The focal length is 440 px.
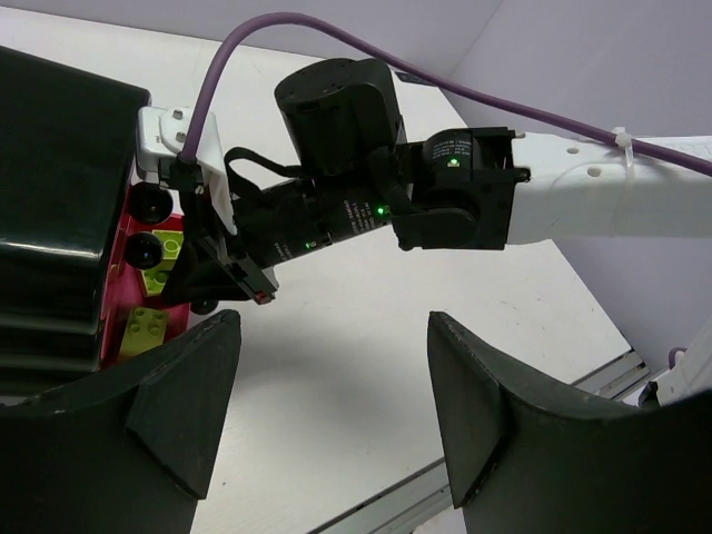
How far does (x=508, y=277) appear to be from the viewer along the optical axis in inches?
27.27

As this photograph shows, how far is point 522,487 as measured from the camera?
67 millimetres

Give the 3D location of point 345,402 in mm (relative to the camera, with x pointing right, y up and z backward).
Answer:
(-2, -135, -450)

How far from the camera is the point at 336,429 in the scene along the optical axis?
429 millimetres

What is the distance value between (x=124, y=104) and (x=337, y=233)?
0.170 metres

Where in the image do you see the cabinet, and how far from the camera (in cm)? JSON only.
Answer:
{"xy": [56, 200], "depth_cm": 23.7}

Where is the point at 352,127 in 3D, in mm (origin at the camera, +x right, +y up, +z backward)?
(3, 87, -262)

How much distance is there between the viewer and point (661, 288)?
0.733 meters

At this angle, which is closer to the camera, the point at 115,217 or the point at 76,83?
the point at 115,217

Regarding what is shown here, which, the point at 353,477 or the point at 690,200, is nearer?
the point at 690,200

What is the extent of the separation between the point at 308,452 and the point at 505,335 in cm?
34.0

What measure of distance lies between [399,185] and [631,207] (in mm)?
144

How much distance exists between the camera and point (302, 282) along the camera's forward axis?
0.511 metres

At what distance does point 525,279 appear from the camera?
707 mm

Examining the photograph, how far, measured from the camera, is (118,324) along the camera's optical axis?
1.204 feet

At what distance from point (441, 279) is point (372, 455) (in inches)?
10.88

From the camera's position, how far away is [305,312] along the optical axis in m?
0.491

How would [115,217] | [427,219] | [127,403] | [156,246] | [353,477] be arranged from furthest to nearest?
[353,477]
[156,246]
[427,219]
[115,217]
[127,403]
